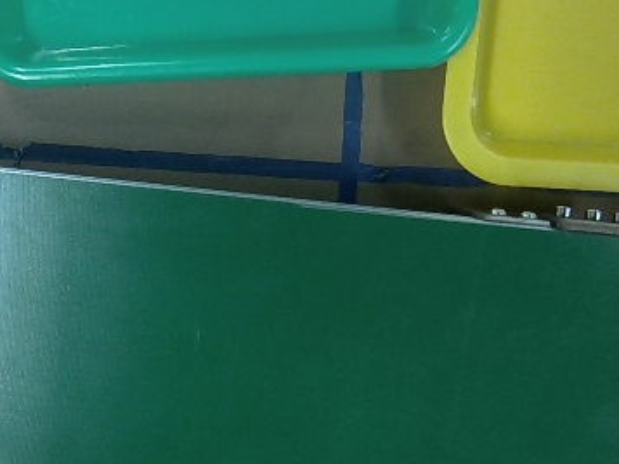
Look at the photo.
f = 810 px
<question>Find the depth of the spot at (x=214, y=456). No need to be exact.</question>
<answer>approximately 39 centimetres</answer>
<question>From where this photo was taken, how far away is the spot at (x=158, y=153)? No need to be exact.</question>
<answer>approximately 44 centimetres</answer>
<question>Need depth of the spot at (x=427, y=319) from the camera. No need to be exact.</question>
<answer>approximately 39 centimetres</answer>
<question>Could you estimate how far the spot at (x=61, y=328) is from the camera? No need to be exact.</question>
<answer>approximately 37 centimetres</answer>
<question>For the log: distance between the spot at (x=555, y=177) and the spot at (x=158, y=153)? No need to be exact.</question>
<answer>approximately 21 centimetres</answer>
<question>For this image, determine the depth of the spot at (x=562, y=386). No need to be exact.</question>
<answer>approximately 39 centimetres</answer>
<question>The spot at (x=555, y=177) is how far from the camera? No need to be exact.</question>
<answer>approximately 42 centimetres</answer>
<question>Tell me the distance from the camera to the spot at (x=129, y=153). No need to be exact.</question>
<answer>approximately 44 centimetres</answer>
